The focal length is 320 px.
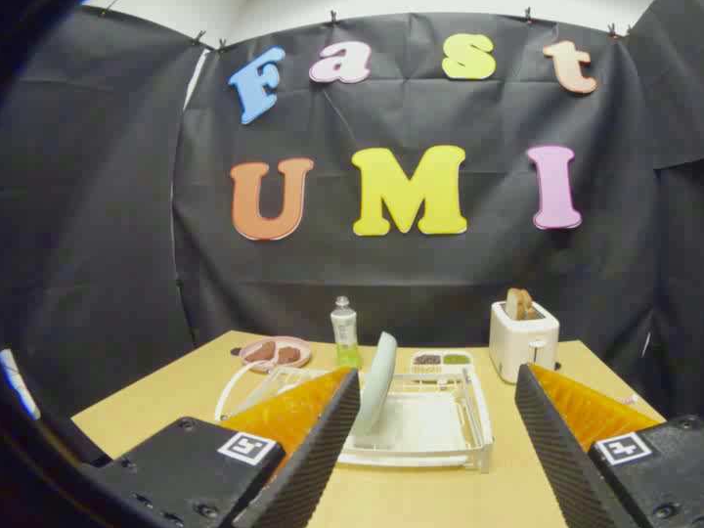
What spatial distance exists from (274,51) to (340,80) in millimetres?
392

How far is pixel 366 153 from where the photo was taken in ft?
3.07

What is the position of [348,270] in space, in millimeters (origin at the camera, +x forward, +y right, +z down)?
(975, -12, 22)

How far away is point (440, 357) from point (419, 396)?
220mm

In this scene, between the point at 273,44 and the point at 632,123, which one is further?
the point at 273,44

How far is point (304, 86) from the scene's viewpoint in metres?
0.96

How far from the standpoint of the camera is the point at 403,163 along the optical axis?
0.91 m

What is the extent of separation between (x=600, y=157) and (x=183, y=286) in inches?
63.18

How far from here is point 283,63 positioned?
972mm

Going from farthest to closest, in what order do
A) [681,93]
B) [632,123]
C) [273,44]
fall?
[273,44] → [632,123] → [681,93]

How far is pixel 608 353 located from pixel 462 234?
0.73 metres

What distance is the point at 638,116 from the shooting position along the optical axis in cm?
63.7

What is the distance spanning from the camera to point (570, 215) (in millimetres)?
798

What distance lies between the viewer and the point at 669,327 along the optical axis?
592mm

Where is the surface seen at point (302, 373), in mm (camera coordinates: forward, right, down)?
(649, -121, 269)

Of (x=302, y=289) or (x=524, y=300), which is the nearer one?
(x=524, y=300)

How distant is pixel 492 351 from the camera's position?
2.276 ft

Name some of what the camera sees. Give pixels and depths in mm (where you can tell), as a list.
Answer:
- pale green plate (376, 382)
- wooden table (416, 513)
- white wire basket (434, 423)
- bottle (343, 330): 742 mm
- toaster (524, 341): 562 mm
